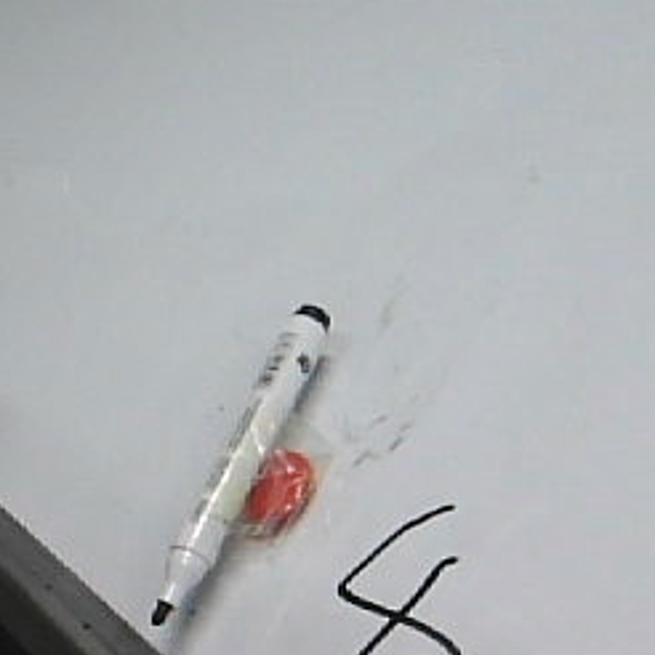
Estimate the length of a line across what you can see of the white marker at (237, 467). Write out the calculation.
Physical span ~ 13.0 cm
Edge pixels: (159, 624), (319, 308)
Apparent span = sqrt((319 - 159)**2 + (624 - 308)**2) = 354 px
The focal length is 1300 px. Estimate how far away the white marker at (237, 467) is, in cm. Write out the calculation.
Depth = focal length * physical span / apparent span = 1300 * 13.0 / 354 = 47.7 cm
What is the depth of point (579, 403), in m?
0.391
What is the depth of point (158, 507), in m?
0.478
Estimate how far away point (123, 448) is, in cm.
51.3
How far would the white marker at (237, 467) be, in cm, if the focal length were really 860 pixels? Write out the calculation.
Depth = focal length * physical span / apparent span = 860 * 13.0 / 354 = 31.6 cm
